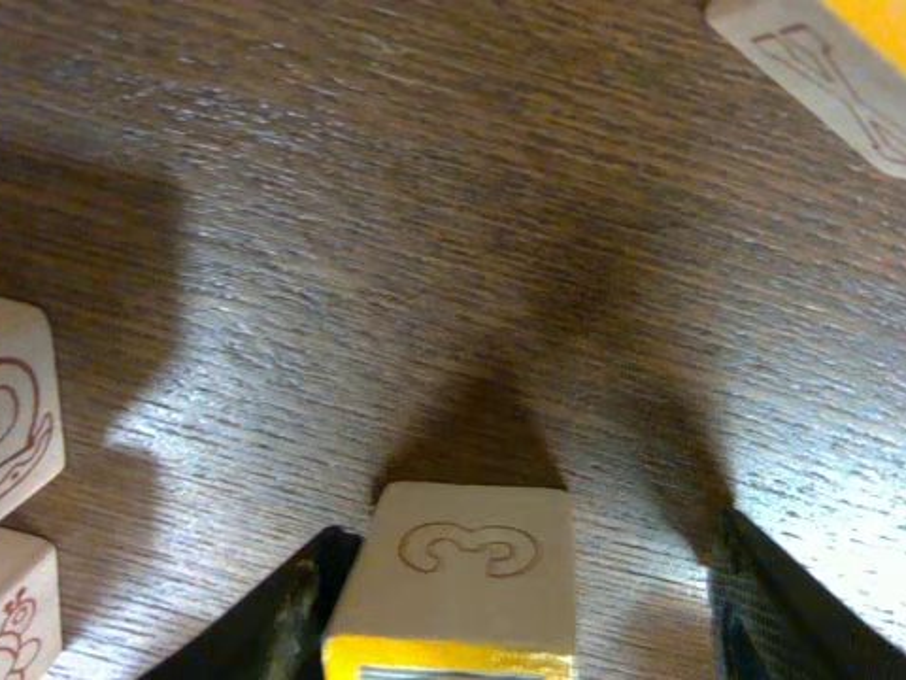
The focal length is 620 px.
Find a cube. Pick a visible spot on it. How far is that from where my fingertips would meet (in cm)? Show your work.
Where the fingertips would meet: pixel (509, 558), depth ≈ 9.5 cm
Cube: pixel (453, 607), depth ≈ 7.4 cm
Forward = object depth - fingertip depth = 7.4 - 9.5 = -2.1 cm
Right of the fingertips ≈ -0.7 cm
Down from the fingertips ≈ -0.1 cm
Straight-line distance = √(forward² + right² + down²) = √((-2.1)² + (-0.7)² + (-0.1)²) = 2.2 cm
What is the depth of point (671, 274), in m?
0.082
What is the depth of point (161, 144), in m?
0.079
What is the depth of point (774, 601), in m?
0.075
